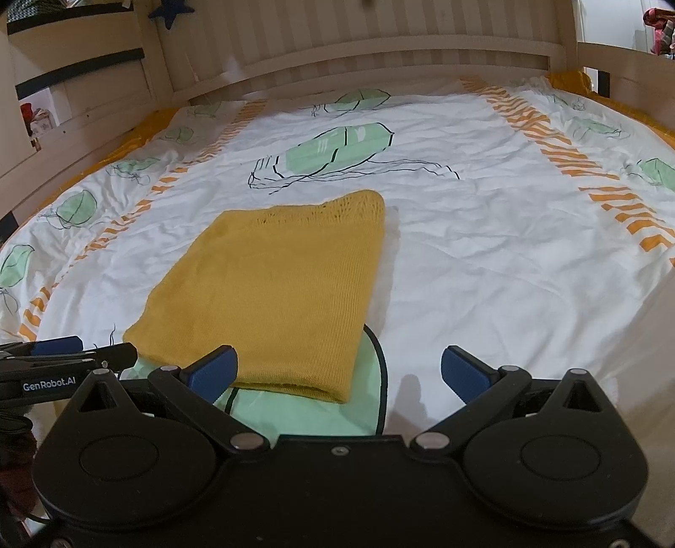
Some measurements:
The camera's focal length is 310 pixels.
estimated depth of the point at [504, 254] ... 24.0 cm
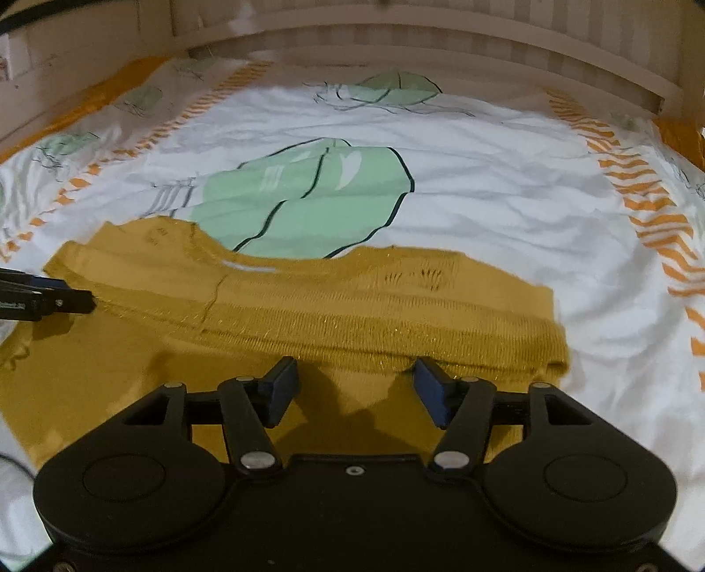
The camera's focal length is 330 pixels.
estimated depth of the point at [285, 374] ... 11.3 cm
